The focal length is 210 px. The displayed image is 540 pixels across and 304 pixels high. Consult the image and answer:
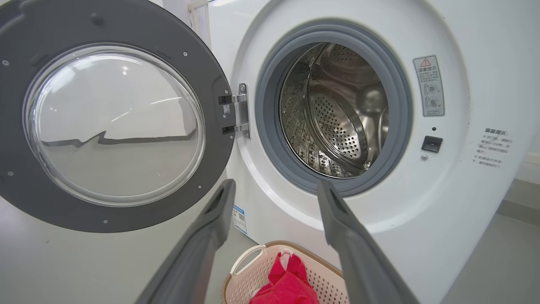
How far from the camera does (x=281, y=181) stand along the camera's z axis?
1.834 feet

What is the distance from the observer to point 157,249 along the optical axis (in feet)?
2.463

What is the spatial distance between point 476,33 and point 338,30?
0.185 meters

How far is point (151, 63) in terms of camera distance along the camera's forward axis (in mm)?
391

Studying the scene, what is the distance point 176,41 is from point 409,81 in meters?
0.424

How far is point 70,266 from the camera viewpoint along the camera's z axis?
2.198 feet

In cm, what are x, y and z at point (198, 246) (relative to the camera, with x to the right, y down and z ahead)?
(-2.5, 2.7, 7.2)

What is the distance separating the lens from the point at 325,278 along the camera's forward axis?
51.6 cm

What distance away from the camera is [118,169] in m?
0.421

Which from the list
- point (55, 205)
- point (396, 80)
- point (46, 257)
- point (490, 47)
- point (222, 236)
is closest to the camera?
point (222, 236)

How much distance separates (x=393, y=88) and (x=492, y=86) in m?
0.113

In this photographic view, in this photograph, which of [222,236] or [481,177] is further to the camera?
[481,177]

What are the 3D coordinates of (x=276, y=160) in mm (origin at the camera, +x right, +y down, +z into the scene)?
(21, -25, 547)

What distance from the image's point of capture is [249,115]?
1.805 feet

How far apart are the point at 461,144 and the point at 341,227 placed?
1.021 ft

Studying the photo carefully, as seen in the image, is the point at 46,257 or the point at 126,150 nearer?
the point at 126,150

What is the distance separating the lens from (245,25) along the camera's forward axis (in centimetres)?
44.2

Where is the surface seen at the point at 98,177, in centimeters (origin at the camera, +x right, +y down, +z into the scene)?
(-34.1, 1.6, 40.4)

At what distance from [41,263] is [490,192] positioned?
3.960ft

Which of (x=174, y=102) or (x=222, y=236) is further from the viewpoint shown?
(x=174, y=102)

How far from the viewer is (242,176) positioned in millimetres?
639

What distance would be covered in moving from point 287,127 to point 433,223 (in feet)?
1.338

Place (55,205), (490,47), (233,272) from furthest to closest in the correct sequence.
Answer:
(233,272), (55,205), (490,47)
